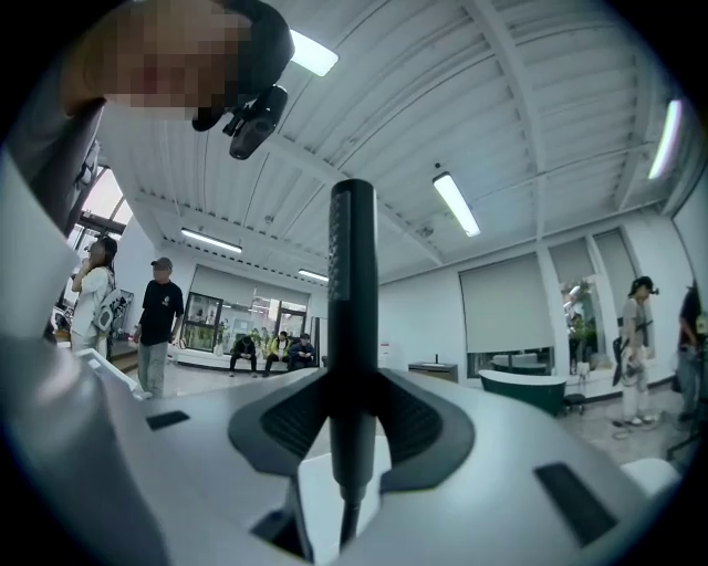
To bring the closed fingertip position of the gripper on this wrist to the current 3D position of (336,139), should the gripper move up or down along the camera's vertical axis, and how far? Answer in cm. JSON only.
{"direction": "up", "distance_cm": 141.8}

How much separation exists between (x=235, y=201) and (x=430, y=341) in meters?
4.238

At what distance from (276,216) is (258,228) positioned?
55.7cm

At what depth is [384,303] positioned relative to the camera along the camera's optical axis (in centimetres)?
431.4

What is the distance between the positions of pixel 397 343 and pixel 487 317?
1.991m

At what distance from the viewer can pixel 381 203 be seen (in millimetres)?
2009

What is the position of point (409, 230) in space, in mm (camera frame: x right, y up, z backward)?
(796, 807, -2344)

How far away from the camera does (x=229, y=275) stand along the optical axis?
389.9cm

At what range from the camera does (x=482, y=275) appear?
2.726 m

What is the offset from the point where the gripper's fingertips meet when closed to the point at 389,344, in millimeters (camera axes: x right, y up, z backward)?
(826, -1396, -3768)

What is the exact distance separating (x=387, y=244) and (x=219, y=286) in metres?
4.324

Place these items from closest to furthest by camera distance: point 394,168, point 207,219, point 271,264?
point 394,168, point 207,219, point 271,264

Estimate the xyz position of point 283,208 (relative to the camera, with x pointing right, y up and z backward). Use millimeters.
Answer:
(-1040, 1100, -2161)

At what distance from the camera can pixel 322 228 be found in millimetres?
2600

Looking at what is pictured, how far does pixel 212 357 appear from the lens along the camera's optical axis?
10.013 feet

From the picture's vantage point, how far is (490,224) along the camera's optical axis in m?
2.139

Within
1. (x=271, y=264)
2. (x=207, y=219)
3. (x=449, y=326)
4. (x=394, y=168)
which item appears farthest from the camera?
(x=271, y=264)

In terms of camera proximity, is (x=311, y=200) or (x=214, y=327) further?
(x=214, y=327)

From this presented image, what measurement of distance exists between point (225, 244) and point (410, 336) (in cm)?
409.8

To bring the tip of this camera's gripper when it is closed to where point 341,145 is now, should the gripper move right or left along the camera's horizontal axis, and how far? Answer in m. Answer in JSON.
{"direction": "left", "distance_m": 0.136}

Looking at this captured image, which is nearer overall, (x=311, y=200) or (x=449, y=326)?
(x=311, y=200)

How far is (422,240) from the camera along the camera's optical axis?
2.629 metres

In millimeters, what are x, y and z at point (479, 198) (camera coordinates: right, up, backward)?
(1527, 1072, -1650)

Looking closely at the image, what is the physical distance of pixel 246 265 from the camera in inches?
159.68

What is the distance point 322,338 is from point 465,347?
12.075ft

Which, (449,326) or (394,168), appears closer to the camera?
(394,168)

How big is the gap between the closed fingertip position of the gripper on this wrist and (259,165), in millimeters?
2220
